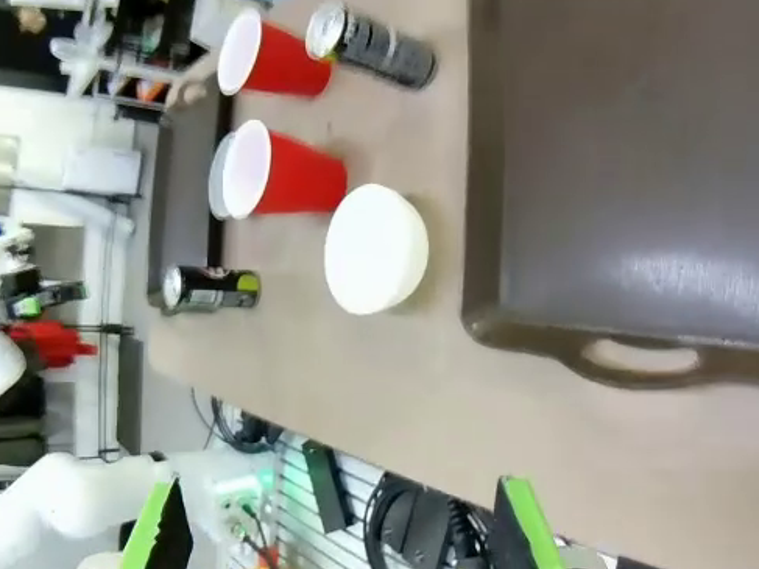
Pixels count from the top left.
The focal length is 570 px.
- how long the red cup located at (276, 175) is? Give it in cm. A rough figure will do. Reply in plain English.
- Around 13 cm long.
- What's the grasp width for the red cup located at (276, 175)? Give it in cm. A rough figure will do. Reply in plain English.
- I'd put it at 8 cm.
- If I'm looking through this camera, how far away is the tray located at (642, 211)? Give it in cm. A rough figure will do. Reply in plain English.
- Roughly 33 cm from the viewpoint.
